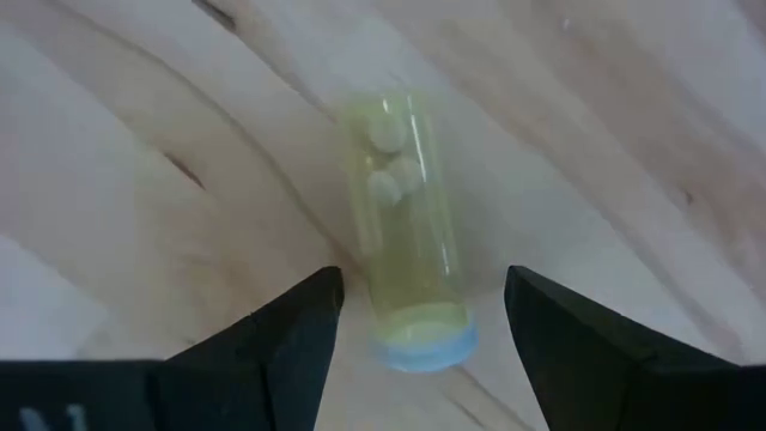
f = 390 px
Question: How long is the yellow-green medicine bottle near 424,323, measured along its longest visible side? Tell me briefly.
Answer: The actual length of the yellow-green medicine bottle near 424,323 is close to 7.0 centimeters.

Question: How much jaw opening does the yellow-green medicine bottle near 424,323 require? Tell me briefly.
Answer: To grasp the yellow-green medicine bottle near 424,323, the gripper must open about 2.3 centimeters.

